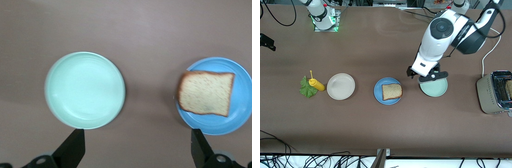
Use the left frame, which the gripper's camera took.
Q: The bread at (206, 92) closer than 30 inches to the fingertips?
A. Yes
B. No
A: A
